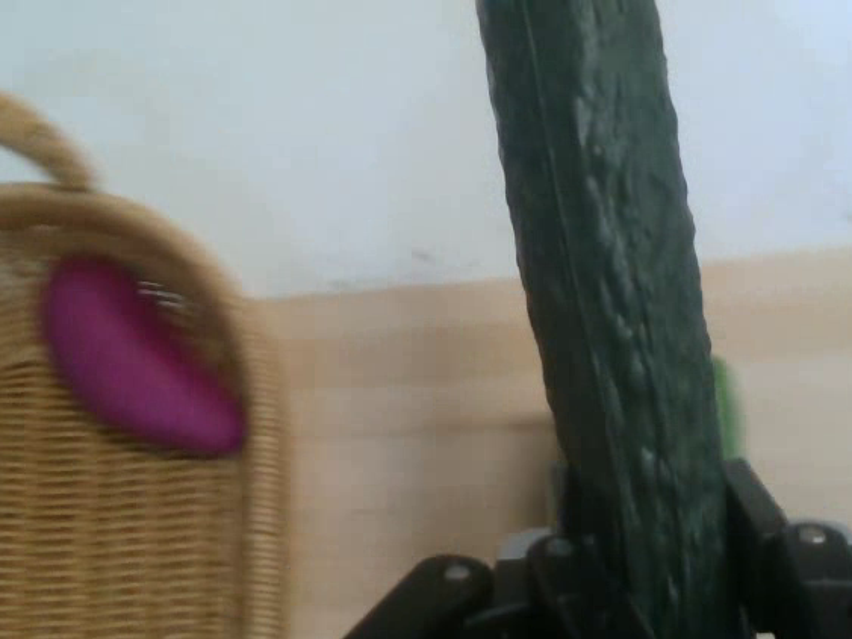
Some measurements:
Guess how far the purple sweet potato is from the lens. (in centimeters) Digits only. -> 37.2
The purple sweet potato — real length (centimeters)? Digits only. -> 9.9
